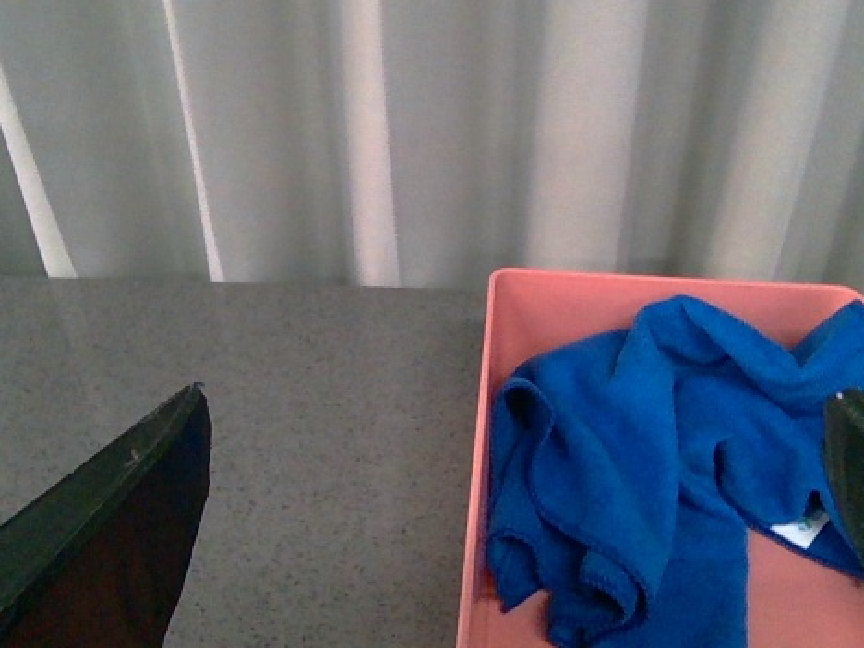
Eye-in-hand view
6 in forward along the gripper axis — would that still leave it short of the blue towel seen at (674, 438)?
Yes.
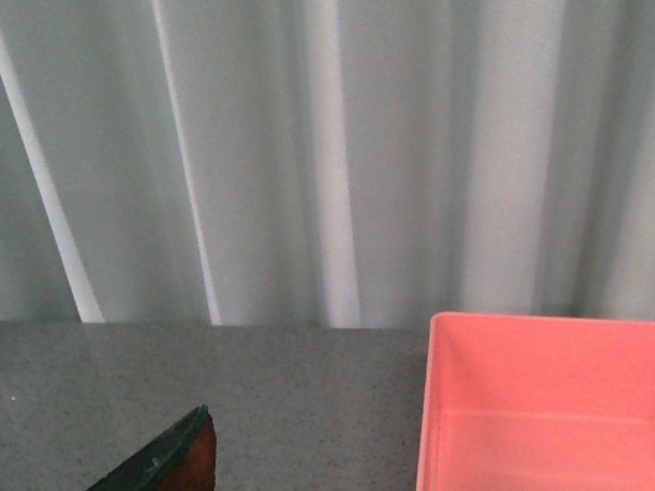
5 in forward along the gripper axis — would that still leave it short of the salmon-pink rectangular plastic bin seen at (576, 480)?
Yes.
